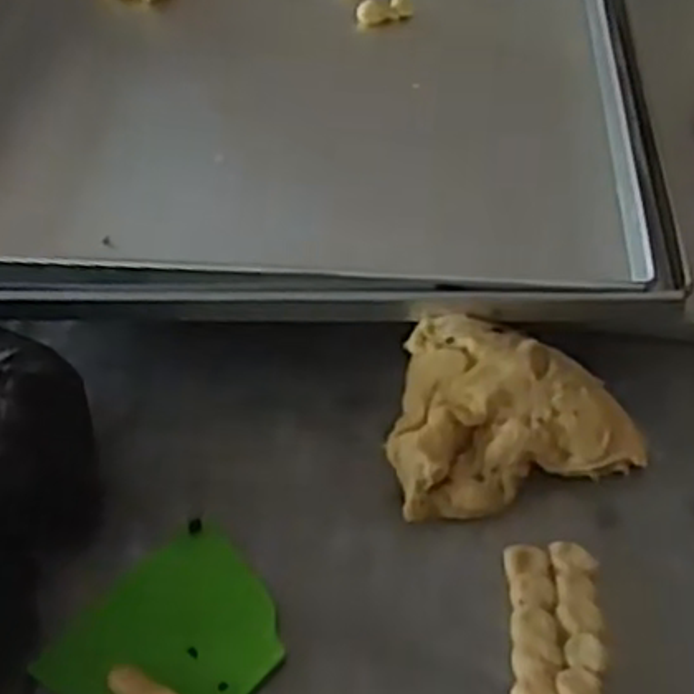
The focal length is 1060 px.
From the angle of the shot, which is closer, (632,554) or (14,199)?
(632,554)

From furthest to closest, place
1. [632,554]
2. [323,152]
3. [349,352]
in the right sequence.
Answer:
[323,152] → [349,352] → [632,554]

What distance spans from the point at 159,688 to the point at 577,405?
27.9 centimetres

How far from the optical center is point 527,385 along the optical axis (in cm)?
62.5

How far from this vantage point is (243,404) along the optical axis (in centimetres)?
67.5

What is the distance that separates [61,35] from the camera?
0.836m

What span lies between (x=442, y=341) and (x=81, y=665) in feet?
0.917

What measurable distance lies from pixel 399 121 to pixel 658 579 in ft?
1.250

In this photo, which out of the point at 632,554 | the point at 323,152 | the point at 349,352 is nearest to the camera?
the point at 632,554

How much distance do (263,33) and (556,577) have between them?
1.684 ft

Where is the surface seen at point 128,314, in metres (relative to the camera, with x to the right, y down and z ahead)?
(-0.152, -0.023, 0.739)

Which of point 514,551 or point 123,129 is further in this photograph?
point 123,129

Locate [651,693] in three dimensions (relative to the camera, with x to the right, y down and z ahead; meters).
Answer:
(0.153, 0.174, 0.537)

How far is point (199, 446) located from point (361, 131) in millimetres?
274

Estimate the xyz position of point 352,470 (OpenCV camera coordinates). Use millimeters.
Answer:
(3, 73, 634)

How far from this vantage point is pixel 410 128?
0.776 m

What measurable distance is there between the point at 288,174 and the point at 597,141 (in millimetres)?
219

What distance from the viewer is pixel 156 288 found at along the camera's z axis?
0.662 metres

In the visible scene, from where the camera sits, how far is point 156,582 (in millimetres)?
590

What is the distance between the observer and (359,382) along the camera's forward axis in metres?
0.670

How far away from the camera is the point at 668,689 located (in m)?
0.534

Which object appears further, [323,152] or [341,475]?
[323,152]

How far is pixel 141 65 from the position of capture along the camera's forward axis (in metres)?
0.822
